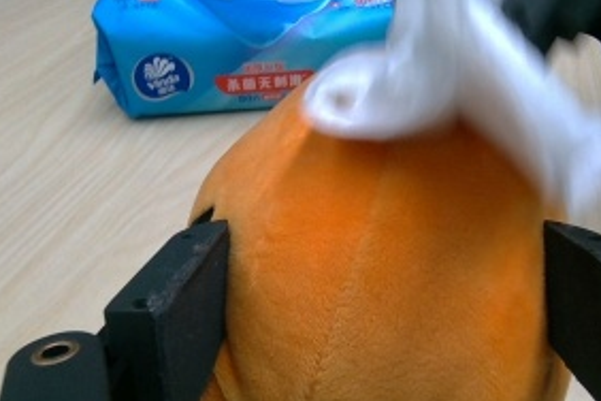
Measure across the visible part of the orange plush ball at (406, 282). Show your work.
Real span ≈ 6.0 cm
Opposite edges: (229, 280), (542, 285)
Span in the image = √((542 - 229)² + (285 - 280)²) = 313 px
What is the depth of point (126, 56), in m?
0.271
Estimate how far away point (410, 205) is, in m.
0.080
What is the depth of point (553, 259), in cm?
9.0
